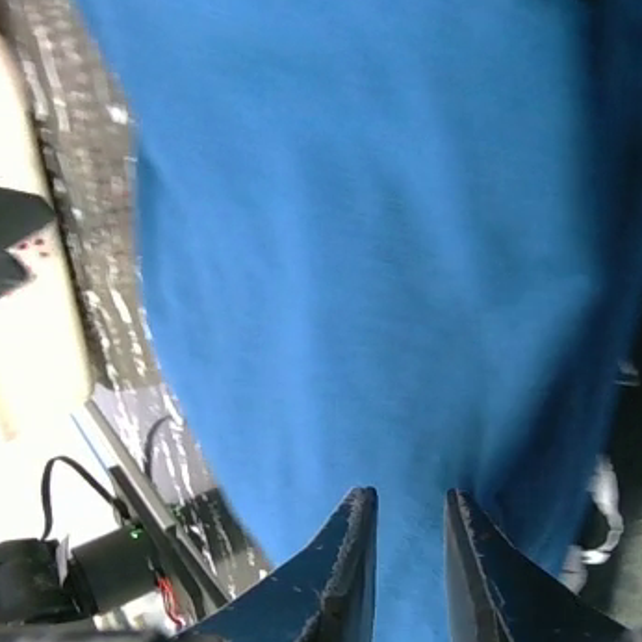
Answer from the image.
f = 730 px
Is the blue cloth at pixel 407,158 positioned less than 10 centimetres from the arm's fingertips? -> yes
